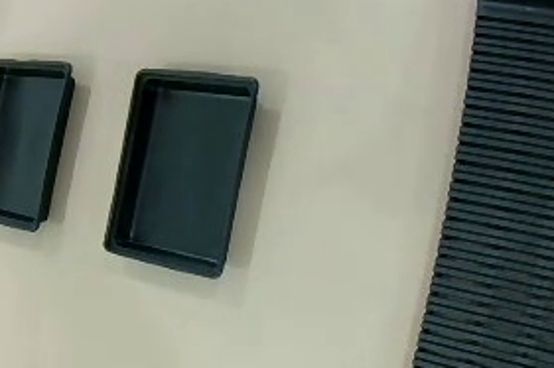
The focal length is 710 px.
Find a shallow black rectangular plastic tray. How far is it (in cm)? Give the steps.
Position in the image: (188, 128)
Edge pixels: (163, 265), (198, 73)
Apparent size = √((198 - 163)² + (265 - 73)²) = 195 px
True size ≈ 18.9 cm
Depth = focal length · true size / apparent size = 710 · 18.9 / 195 = 68.8 cm
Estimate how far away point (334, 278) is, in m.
0.624
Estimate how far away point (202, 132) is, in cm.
68.7
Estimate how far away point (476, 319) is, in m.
0.541
